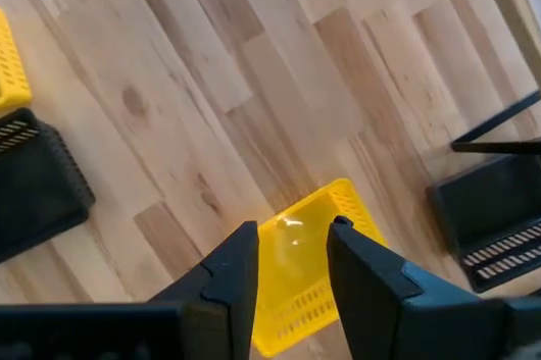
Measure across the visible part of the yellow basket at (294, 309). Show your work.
True span ≈ 11.7 cm
Edge pixels: (275, 216), (336, 320)
Span in pixels = √((336 − 275)² + (320 − 216)²) = 121 px
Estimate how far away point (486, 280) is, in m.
0.333
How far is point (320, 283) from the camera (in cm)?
36.4
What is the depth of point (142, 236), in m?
0.351
